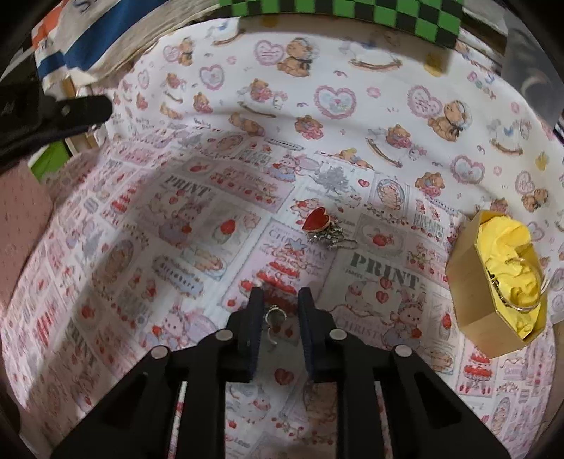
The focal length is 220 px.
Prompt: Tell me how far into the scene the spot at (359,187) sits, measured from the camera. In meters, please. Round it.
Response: Somewhere near 0.18 m.

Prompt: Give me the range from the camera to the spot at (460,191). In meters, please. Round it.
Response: I'd say 0.15 m.

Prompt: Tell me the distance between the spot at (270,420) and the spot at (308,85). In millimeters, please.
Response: approx 238 mm

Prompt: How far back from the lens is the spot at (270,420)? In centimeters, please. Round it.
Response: Maybe 9 cm.

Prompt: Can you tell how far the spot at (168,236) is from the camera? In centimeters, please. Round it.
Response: 15 cm, roughly.

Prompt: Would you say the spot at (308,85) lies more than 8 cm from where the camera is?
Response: Yes.

